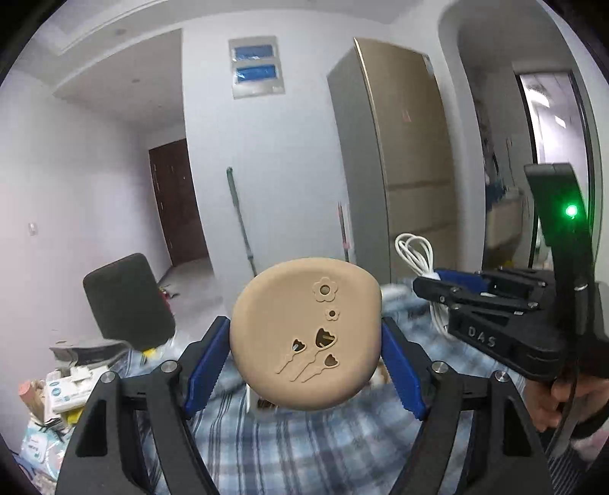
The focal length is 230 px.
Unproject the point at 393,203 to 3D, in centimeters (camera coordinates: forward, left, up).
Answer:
(104.7, -43.0, 26.0)

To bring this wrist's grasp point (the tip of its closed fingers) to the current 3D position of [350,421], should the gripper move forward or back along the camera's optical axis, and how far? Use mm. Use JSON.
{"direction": "forward", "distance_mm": 131}

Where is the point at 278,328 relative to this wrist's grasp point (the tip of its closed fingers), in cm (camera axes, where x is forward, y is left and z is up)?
(-2.5, 1.2, 0.1)

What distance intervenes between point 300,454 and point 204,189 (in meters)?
1.353

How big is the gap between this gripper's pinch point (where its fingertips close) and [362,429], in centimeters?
24.1

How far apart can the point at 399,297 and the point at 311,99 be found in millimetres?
1348

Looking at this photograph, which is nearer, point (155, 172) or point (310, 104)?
point (310, 104)

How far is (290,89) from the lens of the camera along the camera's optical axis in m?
1.199

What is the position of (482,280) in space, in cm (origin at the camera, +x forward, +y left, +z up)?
(15.2, -14.8, -1.9)

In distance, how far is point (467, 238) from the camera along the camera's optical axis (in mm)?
1361

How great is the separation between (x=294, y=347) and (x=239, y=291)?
1.438 m

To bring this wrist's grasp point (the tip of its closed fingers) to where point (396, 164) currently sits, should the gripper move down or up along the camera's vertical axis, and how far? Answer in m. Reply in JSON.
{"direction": "up", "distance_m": 0.475}

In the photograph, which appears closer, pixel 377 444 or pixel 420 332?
pixel 377 444

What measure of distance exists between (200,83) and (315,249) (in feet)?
4.408

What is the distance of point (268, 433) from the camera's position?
260 mm

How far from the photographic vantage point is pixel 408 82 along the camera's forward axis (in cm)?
86.9

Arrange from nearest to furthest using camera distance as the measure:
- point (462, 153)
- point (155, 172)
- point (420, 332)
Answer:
1. point (420, 332)
2. point (462, 153)
3. point (155, 172)

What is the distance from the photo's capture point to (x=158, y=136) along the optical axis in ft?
10.053

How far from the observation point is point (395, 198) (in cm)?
104.3

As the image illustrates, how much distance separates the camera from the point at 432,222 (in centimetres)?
113.2

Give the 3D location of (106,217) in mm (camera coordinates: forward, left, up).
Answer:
(1798, 2114, 417)

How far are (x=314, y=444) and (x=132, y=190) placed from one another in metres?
3.501

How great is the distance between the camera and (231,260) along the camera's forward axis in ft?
4.602

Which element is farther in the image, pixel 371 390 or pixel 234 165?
pixel 234 165

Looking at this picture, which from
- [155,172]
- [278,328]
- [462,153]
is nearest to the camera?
[278,328]

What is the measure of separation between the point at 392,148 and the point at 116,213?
281.7 centimetres

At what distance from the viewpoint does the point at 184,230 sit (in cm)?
364.1
